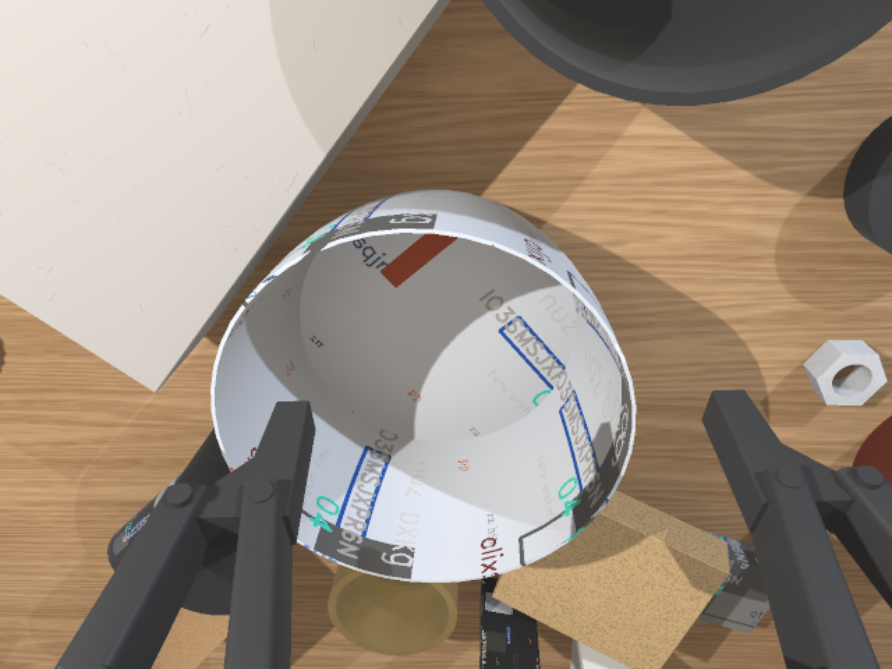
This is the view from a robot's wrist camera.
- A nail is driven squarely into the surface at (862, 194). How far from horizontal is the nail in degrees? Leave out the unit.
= 0
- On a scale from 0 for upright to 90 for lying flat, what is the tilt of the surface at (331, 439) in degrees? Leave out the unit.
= 9
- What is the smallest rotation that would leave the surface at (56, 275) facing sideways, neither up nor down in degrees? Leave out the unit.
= 90
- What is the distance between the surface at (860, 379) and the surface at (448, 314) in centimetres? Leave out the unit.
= 18.5
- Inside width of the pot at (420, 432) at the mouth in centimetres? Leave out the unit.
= 14.1
